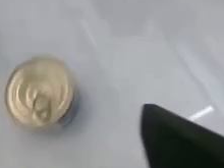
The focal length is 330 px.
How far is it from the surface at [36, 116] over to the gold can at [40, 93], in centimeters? approximately 2.8cm
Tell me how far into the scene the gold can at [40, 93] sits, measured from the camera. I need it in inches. approximately 15.2in
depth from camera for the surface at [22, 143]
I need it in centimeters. approximately 41.5cm
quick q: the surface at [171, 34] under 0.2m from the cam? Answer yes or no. no
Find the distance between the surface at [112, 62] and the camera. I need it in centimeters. approximately 42.4cm
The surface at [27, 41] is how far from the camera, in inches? approximately 17.9in
